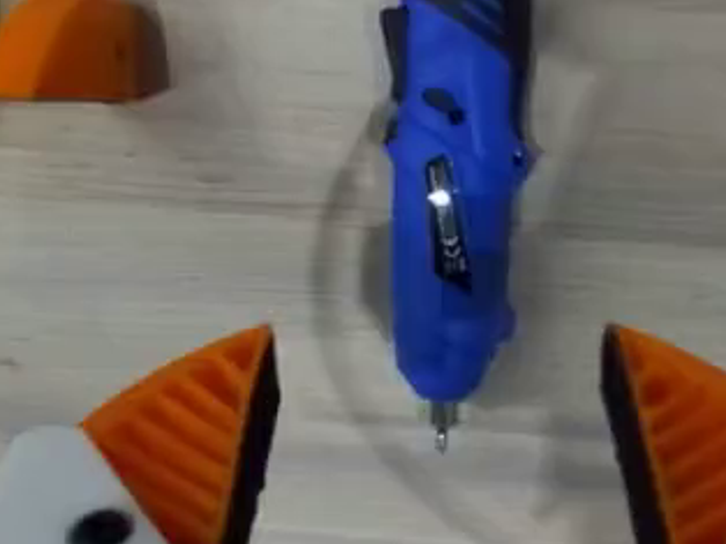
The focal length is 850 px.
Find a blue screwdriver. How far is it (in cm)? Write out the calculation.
Location: (452, 158)
Edge pixels: (391, 170), (527, 169)
Size in the image = √((527 − 391)² + (170 − 169)²) = 136 px
Physical size ≈ 5.1 cm
Depth = focal length × physical size ÷ size in the image = 850 × 5.1 ÷ 136 = 31.9 cm
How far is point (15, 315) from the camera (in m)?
0.375
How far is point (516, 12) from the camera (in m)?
0.304
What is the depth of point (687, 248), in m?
0.349
